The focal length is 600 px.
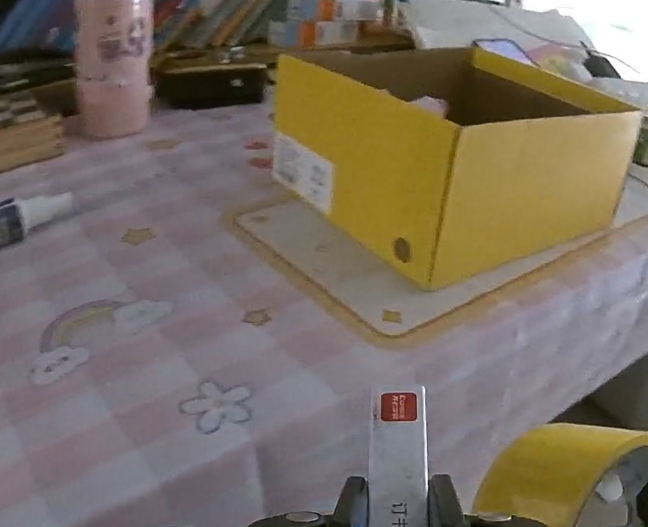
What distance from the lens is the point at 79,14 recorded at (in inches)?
22.29

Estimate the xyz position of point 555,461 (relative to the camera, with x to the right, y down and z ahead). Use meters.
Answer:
(0.070, 0.060, 0.167)

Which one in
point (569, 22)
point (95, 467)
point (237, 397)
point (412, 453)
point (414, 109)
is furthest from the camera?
point (569, 22)

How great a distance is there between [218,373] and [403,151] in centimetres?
18.0

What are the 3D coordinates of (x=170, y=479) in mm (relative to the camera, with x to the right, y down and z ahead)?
(-73, 96, 258)

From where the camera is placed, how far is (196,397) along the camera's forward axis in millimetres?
304

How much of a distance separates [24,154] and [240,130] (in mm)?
237

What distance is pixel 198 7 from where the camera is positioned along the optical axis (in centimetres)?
83.0

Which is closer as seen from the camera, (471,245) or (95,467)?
(95,467)

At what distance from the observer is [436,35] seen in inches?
33.38

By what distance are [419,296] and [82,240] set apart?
257 millimetres

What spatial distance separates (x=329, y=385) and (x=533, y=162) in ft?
0.686

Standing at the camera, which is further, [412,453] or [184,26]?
[184,26]

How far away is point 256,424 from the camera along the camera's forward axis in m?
0.291

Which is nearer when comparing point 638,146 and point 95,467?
point 95,467

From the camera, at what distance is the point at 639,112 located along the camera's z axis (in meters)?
0.449

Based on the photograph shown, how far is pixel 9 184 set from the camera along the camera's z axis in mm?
529

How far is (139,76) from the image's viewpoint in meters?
0.621

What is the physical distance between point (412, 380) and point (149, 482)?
15.8 centimetres

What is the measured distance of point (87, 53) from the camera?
0.583 meters

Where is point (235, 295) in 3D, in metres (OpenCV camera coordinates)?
(-0.057, 0.020, 0.384)

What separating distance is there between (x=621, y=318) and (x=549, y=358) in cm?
12.6

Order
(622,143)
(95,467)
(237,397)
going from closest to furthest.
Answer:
(95,467), (237,397), (622,143)
